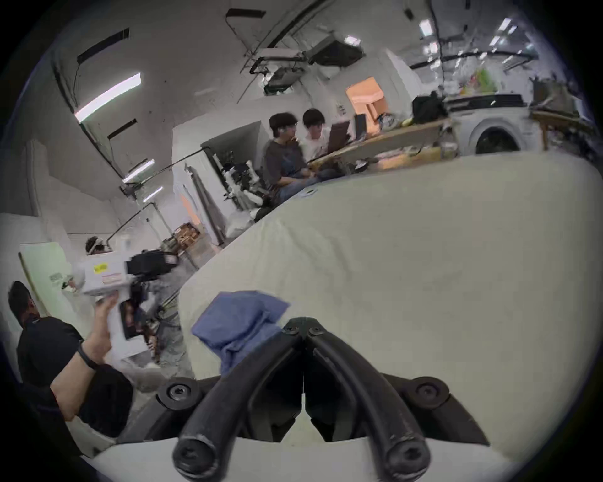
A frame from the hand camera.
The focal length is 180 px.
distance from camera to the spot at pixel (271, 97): 428.7 centimeters
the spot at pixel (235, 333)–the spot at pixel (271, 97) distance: 614.4 centimeters
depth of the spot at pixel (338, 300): 29.3 centimeters
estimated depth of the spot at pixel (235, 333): 29.6 centimeters
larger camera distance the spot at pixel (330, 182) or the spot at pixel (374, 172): the spot at pixel (330, 182)
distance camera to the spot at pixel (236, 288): 49.4 centimeters
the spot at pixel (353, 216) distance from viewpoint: 53.4 centimeters
